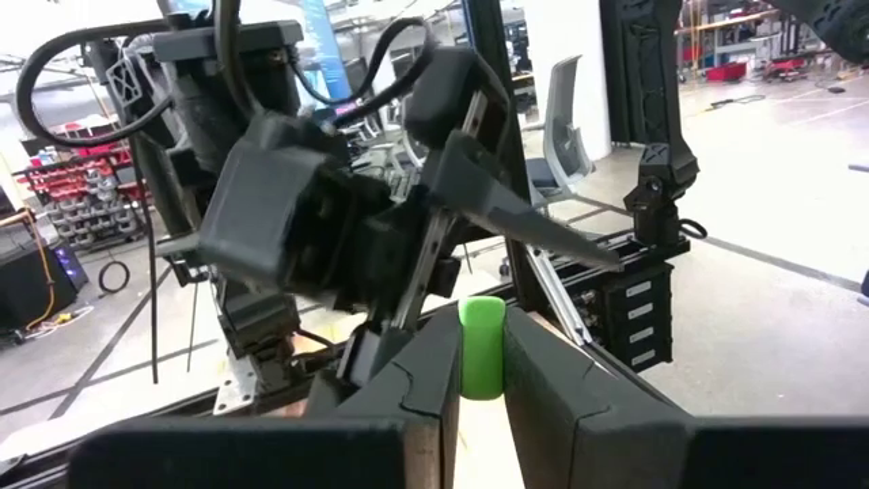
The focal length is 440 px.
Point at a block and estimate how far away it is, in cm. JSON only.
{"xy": [481, 345], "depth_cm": 9.7}
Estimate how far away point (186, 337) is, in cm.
278.6
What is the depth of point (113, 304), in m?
3.572
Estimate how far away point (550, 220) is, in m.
0.167
